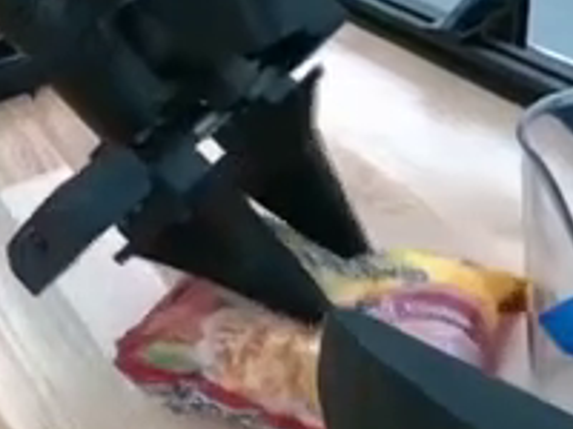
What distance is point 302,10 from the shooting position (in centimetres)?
30.9

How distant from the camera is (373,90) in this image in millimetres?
587

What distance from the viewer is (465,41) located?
58.0 centimetres

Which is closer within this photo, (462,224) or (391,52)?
(462,224)

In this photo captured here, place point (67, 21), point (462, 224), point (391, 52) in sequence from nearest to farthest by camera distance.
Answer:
point (67, 21)
point (462, 224)
point (391, 52)

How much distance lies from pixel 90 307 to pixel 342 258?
4.64 inches

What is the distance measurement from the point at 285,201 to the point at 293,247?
0.063 feet

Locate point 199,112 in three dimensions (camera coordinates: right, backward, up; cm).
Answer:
(-3.1, -32.7, 3.6)

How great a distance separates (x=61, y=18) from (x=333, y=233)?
14.8cm

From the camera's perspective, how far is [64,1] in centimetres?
30.7

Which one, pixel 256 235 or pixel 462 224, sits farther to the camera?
pixel 462 224

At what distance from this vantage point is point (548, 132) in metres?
0.34

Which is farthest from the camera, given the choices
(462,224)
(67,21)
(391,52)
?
(391,52)

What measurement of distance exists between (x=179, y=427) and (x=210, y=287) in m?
0.06

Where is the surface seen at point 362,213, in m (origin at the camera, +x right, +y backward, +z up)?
(0.034, -0.480, 0.001)

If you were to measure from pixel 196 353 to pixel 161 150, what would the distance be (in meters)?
0.08

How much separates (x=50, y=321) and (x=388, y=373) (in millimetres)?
347

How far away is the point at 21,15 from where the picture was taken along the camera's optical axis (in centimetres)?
31.1

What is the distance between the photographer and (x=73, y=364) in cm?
39.4

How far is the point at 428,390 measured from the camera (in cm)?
8.9

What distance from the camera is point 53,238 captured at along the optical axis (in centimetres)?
30.2

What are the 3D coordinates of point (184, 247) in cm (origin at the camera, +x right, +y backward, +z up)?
(-3.9, -34.9, -1.2)
